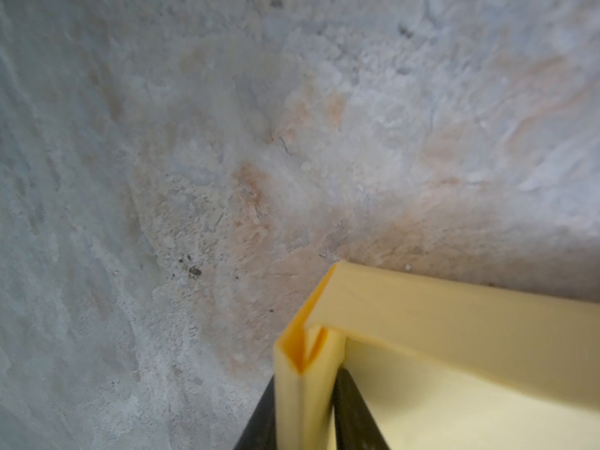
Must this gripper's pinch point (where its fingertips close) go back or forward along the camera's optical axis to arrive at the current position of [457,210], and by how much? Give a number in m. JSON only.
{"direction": "back", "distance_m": 0.025}

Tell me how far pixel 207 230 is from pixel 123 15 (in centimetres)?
6.8

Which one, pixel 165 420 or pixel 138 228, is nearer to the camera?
pixel 138 228

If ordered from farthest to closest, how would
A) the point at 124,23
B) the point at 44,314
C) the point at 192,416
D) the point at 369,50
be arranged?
the point at 44,314 → the point at 192,416 → the point at 124,23 → the point at 369,50

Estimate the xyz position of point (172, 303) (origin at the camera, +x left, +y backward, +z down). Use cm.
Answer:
(5.8, -11.6, 3.4)

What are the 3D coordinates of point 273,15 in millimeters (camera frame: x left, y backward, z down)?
(7, -70, -52)

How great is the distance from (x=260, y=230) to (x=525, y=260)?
0.078 meters

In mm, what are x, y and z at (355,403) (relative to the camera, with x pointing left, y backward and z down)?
(-16, -71, 49)

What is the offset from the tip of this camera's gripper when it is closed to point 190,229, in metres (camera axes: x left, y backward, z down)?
(0.046, -0.009, -0.054)

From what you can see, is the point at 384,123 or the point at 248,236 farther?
the point at 248,236

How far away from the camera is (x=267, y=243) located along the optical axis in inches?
3.53

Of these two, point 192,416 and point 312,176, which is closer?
point 312,176

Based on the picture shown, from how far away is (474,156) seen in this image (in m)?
0.061

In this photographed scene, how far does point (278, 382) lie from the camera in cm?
6.3

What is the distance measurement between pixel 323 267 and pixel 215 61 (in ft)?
0.222

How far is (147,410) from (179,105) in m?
0.166

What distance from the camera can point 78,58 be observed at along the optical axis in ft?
0.315

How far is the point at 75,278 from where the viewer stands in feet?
0.450

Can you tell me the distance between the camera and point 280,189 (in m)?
0.082

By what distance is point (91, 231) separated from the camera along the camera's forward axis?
0.398 feet

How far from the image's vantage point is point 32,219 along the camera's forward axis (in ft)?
0.443

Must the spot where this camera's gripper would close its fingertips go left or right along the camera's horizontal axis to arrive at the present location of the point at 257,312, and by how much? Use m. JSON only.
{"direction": "left", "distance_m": 0.020}

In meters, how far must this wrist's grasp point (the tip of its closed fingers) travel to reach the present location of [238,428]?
0.065

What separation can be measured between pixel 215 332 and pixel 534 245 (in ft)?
0.382

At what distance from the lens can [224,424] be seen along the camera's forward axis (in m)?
0.129

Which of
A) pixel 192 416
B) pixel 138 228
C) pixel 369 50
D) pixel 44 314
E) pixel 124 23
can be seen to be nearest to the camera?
pixel 369 50

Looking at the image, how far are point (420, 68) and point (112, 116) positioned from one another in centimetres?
10.5
